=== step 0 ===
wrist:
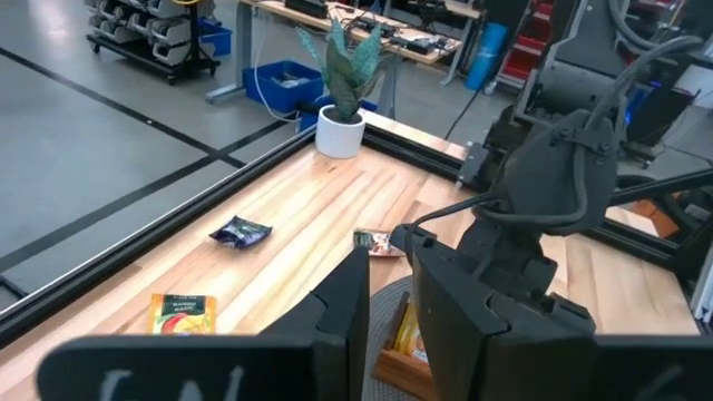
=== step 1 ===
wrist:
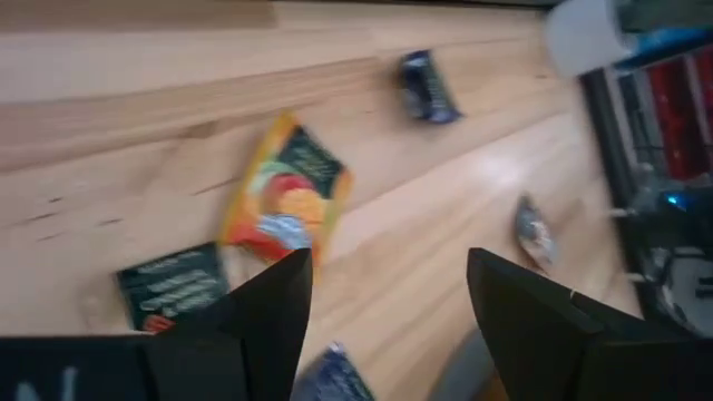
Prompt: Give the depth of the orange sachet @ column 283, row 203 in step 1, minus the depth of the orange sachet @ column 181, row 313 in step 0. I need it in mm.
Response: -198 mm.

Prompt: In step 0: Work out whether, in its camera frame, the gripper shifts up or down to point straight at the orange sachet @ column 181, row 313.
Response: Down.

